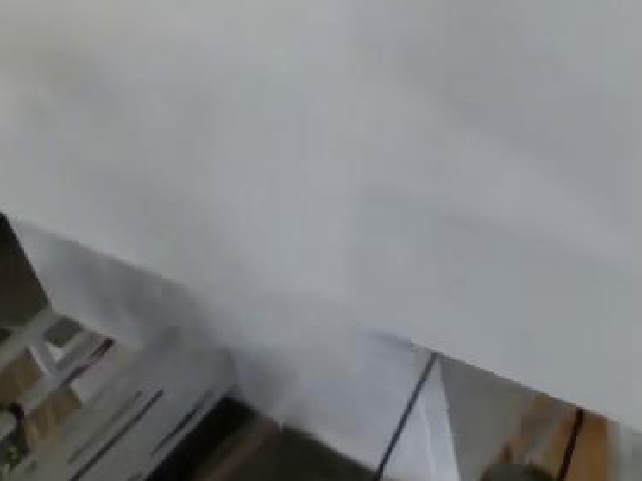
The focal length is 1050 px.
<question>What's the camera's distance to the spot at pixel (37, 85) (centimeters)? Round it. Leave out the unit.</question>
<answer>49</answer>
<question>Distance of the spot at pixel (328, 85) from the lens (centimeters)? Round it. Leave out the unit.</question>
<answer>37</answer>
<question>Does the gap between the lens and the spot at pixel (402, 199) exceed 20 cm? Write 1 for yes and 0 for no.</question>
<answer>1</answer>
